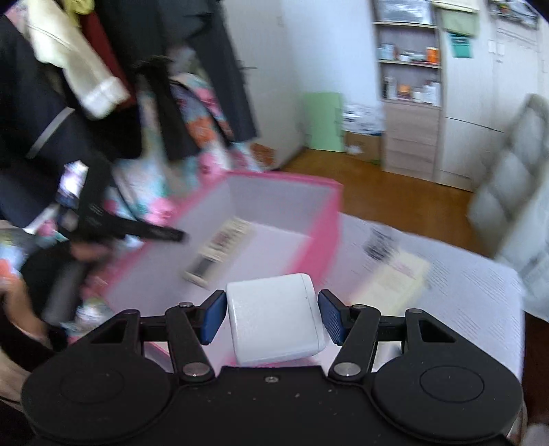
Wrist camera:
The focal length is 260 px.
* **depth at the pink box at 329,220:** 30.9 cm.
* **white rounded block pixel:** 274,316
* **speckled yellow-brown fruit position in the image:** Not in this picture.
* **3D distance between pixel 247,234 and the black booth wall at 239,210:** No black booth wall in this image.
